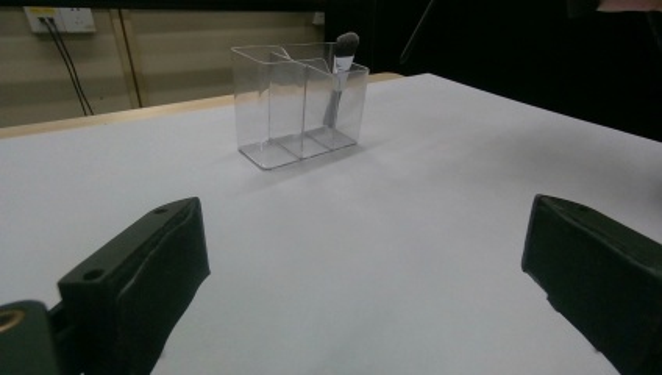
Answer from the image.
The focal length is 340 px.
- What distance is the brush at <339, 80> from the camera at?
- 32.6 cm
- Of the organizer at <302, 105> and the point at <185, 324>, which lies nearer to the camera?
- The point at <185, 324>
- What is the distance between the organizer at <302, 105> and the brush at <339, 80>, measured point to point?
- 4.7 cm
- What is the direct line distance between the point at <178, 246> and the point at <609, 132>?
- 62.9 cm
